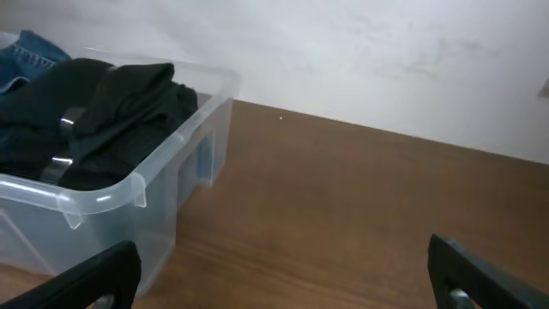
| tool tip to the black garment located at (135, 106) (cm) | 19.6 |
